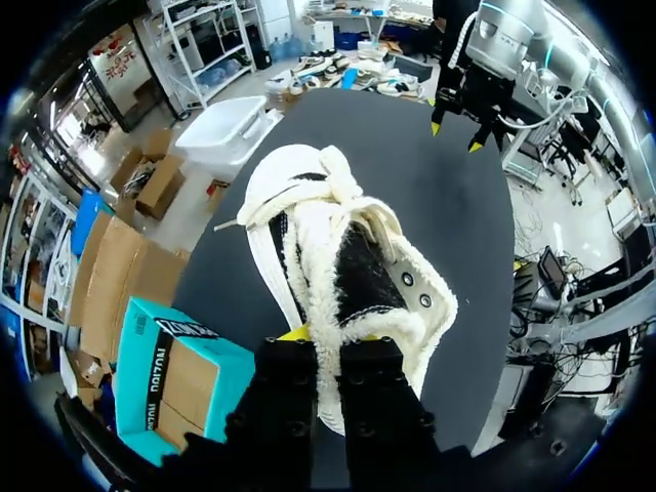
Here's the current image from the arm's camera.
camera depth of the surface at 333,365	4 inches
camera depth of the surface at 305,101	25 inches
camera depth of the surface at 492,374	10 inches
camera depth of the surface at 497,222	15 inches
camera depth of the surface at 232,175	34 inches
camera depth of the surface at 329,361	4 inches
